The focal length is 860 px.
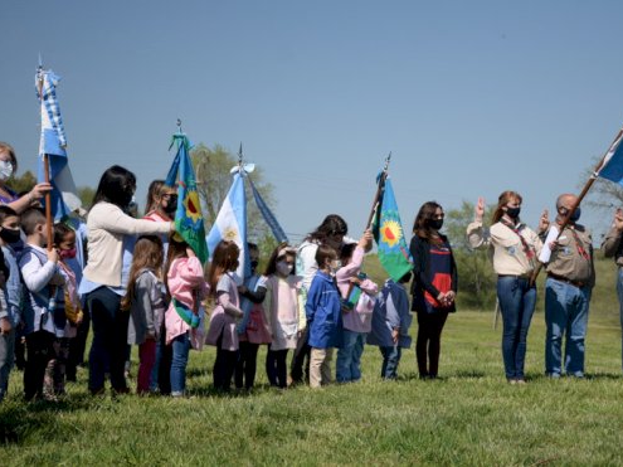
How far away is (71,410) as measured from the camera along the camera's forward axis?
22.8 feet

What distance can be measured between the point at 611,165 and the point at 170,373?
19.3 ft

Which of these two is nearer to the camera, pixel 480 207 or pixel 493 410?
pixel 493 410

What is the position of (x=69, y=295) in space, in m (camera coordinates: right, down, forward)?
(-2.30, 0.59, 8.31)

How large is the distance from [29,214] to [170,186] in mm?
1607

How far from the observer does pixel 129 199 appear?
8.35m

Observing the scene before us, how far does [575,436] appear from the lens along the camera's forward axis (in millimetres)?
6273

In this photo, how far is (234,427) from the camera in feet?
20.8

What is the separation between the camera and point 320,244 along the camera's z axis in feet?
35.1

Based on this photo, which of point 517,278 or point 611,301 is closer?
point 517,278

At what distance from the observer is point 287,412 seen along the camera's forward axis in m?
7.12

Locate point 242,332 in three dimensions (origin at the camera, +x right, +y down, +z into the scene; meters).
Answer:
(-0.81, 1.17, 10.19)

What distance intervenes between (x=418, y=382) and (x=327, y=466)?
508cm

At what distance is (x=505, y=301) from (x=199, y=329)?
3.90 meters

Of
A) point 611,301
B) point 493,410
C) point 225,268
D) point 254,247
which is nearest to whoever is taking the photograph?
point 493,410

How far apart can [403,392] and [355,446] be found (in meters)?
3.27

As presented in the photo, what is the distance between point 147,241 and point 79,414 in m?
2.23

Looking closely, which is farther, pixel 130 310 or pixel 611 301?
pixel 611 301

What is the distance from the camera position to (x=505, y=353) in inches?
411

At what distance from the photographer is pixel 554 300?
1134 centimetres

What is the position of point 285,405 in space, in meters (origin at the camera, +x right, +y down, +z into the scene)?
(-0.23, 1.50, 7.52)

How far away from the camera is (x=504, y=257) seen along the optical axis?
34.4 feet

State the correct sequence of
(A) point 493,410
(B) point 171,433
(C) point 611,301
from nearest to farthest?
(B) point 171,433
(A) point 493,410
(C) point 611,301
